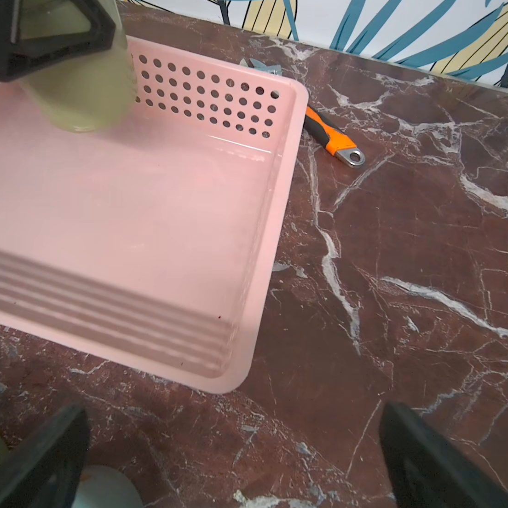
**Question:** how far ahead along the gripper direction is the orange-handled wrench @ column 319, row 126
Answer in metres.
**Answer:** 0.320 metres.

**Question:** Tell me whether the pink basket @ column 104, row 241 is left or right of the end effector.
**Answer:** Left.

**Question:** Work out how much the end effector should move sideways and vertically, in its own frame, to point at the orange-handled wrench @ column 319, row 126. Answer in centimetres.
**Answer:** Right: 9.8 centimetres, up: 3.9 centimetres.

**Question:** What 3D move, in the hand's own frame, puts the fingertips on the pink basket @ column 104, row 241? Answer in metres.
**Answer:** Left: 0.122 metres, down: 0.041 metres, forward: 0.196 metres.

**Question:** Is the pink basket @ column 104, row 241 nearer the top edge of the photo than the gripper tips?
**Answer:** Yes.

